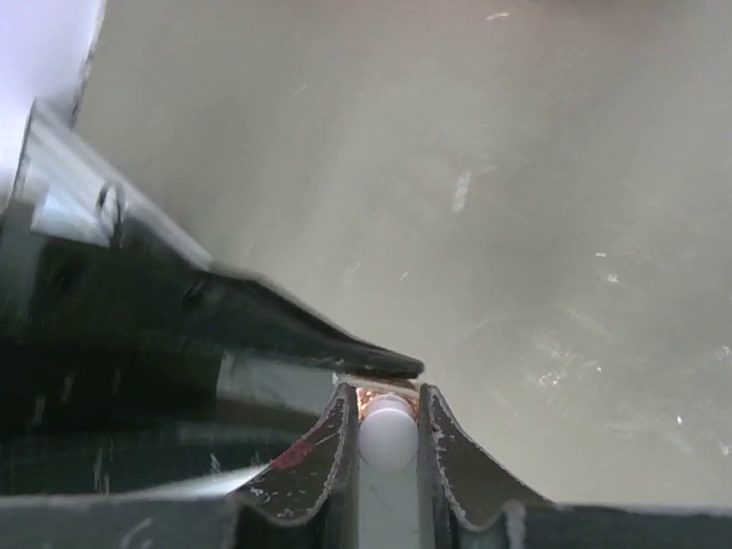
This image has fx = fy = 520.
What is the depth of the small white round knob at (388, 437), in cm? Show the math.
Real size ≈ 2.0 cm
Opposite edges: (388, 395), (388, 471)
Size in pixels = 471 - 395 = 76 px
Depth = focal length * real size / size in pixels = 520 * 2.0 / 76 = 13.7 cm
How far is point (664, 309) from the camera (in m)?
0.31
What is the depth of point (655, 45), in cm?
29.8
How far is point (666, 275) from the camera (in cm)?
31.0
